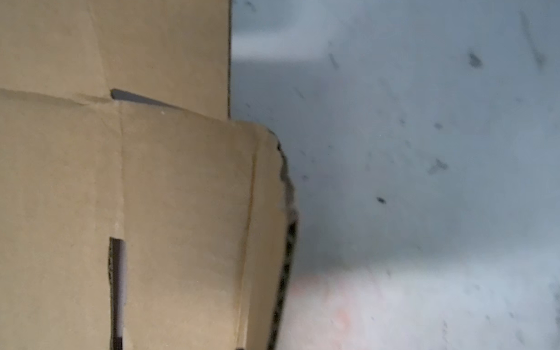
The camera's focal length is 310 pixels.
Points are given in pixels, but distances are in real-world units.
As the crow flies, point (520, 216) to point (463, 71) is 4.8 centimetres.
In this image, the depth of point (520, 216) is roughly 11.0 centimetres.
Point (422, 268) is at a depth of 11.6 centimetres.
